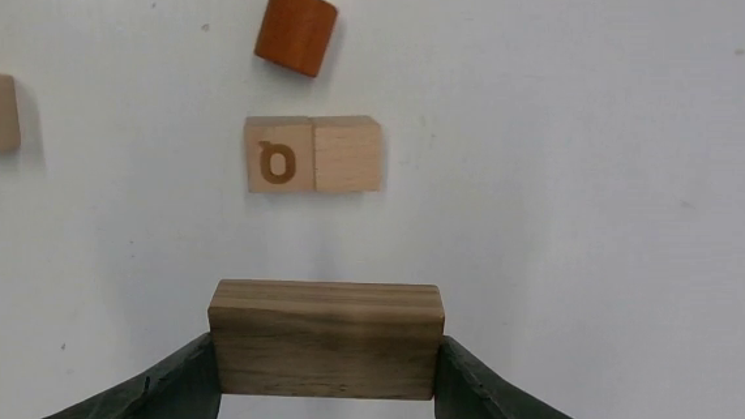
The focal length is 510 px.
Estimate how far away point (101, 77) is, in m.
0.229
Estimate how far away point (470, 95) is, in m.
0.255
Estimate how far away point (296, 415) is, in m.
0.324
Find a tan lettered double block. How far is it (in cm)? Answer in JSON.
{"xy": [315, 154], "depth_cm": 22.7}
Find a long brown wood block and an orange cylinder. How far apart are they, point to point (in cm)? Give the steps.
Long brown wood block: at (326, 338), depth ≈ 13.2 cm
Orange cylinder: at (295, 29), depth ≈ 20.7 cm
Difference across the image ≈ 11.8 cm
Depth difference = 20.7 − 13.2 = 7.5 cm
Distance = √(difference across the image² + depth difference²) = √(11.8² + 7.5²) = 14.0 cm
